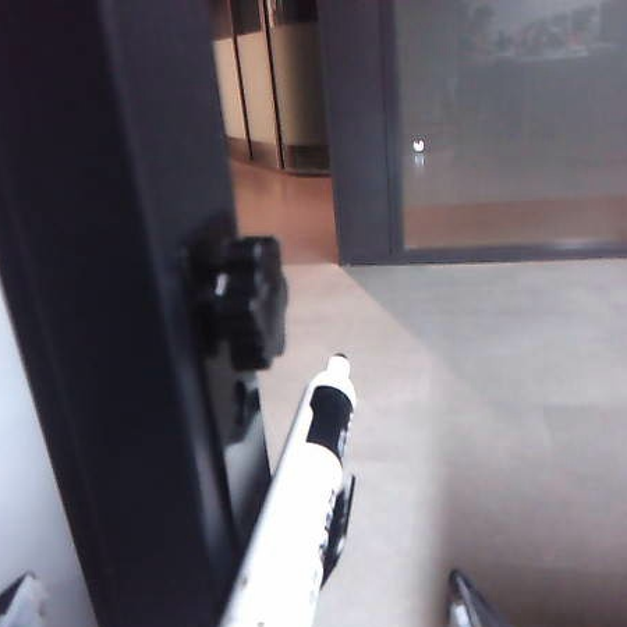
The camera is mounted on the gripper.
fingertip-to-black clamp knob displacement (metres; count left and up and forward as positive):
0.003, 0.028, 0.036
fingertips → the marker pen (metres):
0.036
